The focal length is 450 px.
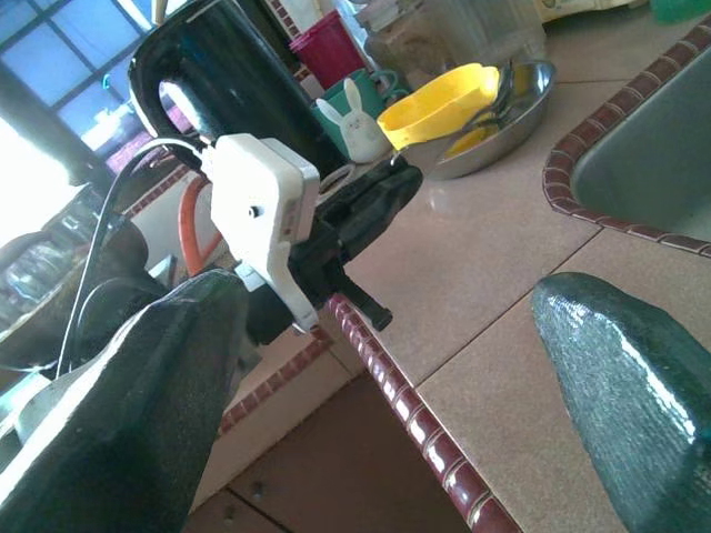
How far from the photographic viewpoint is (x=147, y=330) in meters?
0.07

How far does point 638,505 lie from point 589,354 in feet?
0.08

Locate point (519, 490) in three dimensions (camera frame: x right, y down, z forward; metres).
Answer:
(0.064, 0.088, 0.168)

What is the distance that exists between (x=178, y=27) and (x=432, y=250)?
409 mm

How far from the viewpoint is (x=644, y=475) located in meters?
0.07

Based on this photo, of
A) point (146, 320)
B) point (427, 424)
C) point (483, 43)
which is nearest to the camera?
point (146, 320)

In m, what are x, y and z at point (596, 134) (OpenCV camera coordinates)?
(0.178, -0.092, 0.324)

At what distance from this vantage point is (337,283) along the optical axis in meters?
0.24

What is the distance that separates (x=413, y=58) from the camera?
501 millimetres

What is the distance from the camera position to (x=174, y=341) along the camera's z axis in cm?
6.8

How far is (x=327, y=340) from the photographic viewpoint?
0.52m

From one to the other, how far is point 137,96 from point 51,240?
29.5 centimetres

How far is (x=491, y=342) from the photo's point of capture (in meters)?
0.23

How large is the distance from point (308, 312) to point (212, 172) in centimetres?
8.4

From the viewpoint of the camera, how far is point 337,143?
54.3 cm

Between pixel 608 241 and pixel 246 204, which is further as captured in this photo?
pixel 608 241

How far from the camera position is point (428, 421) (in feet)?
0.72

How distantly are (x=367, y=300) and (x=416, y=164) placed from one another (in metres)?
0.10

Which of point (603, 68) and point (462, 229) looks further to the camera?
point (603, 68)

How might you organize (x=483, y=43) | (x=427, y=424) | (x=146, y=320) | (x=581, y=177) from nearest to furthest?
(x=146, y=320) → (x=427, y=424) → (x=581, y=177) → (x=483, y=43)

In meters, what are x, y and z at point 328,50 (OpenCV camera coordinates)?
(-0.043, -0.370, 0.784)

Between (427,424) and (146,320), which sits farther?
(427,424)

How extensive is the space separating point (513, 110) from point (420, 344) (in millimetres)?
222
